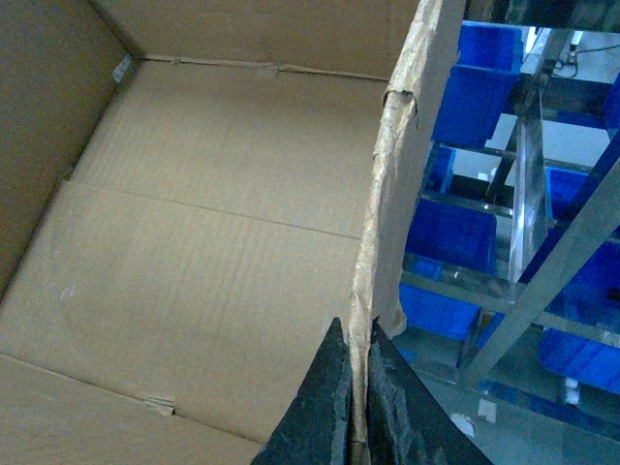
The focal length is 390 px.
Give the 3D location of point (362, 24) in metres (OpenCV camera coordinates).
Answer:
(0.035, -0.156, 0.279)

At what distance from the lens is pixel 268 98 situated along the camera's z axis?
1.124 feet

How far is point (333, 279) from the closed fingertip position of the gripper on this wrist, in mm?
171

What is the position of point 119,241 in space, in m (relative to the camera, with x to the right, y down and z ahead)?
(-0.154, 0.001, 0.310)

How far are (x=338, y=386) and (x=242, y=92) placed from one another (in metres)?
0.327

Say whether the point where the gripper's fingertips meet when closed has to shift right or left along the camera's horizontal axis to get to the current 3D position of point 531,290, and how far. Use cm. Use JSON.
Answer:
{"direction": "right", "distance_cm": 28.8}

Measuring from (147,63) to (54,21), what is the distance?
83mm

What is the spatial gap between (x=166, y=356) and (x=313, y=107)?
228mm

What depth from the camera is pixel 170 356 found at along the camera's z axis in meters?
0.270

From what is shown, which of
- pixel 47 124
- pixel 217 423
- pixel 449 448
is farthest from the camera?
pixel 47 124

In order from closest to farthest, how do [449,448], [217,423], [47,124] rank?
1. [449,448]
2. [217,423]
3. [47,124]

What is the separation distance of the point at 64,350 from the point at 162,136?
0.190 m

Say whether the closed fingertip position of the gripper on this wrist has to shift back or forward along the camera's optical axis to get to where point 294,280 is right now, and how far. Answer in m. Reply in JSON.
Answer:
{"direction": "forward", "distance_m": 0.175}

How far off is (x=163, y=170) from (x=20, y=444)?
0.218 m

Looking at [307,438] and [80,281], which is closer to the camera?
[307,438]

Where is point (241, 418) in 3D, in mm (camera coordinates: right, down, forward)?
(-46, 114, 248)

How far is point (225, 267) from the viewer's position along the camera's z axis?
28.8 centimetres

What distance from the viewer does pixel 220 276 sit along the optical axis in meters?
0.286

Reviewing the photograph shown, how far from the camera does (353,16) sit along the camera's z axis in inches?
10.83

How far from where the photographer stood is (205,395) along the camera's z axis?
25.6cm

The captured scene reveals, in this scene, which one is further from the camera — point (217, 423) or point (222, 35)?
point (222, 35)

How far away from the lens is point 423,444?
0.062m

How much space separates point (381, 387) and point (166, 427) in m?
0.202

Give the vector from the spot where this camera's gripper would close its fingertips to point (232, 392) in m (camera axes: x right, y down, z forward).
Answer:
(-0.062, 0.077, 0.154)

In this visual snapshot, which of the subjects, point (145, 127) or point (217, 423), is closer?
point (217, 423)

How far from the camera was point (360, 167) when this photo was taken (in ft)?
1.001

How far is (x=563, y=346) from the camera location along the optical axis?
2.703 feet
